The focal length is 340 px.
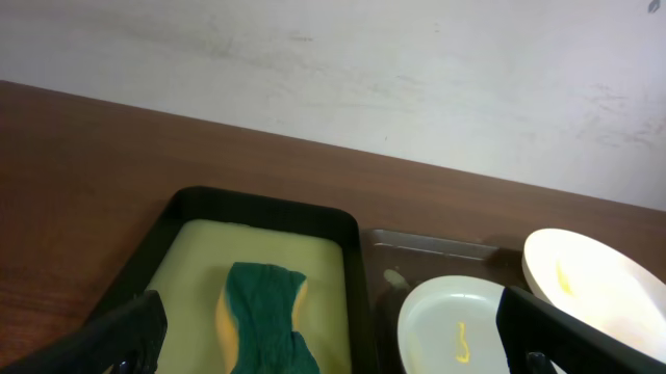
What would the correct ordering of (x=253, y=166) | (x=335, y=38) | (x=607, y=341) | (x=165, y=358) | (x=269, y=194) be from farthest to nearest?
(x=335, y=38) → (x=253, y=166) → (x=269, y=194) → (x=165, y=358) → (x=607, y=341)

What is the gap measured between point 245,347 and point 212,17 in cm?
49.1

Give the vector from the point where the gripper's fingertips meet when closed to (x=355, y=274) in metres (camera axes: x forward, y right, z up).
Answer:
(0.229, 0.022, -0.050)

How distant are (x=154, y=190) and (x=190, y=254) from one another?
125mm

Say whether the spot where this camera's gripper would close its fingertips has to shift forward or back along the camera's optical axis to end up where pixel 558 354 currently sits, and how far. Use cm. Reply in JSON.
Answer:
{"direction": "back", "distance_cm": 2.6}

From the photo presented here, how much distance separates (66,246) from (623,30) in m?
0.809

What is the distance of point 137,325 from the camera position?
82 millimetres

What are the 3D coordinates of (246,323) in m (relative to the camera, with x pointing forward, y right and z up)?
(0.242, -0.063, -0.098)

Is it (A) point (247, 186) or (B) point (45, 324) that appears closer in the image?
(B) point (45, 324)

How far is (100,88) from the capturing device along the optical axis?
0.571 metres

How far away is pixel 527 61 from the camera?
56.2 cm

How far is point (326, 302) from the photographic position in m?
0.310

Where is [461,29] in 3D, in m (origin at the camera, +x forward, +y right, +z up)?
(0.535, 0.204, 0.253)

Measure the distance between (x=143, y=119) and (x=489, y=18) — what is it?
579 mm

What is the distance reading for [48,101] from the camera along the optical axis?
531 millimetres

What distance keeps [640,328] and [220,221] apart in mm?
472

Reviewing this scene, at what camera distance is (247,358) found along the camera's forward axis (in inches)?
8.64

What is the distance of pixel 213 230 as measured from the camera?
0.358 meters

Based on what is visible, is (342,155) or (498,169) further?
(498,169)

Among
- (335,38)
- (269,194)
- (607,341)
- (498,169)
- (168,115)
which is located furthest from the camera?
(498,169)

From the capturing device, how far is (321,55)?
55.2cm

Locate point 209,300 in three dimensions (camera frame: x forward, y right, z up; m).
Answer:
(0.284, -0.105, -0.095)

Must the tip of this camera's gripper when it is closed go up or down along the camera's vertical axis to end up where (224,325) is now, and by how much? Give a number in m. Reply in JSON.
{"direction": "down", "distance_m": 0.068}

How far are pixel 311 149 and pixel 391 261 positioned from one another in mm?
287

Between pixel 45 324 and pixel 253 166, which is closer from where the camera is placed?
pixel 45 324

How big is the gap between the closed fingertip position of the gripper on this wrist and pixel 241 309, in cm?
17.9

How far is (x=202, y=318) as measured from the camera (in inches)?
10.56
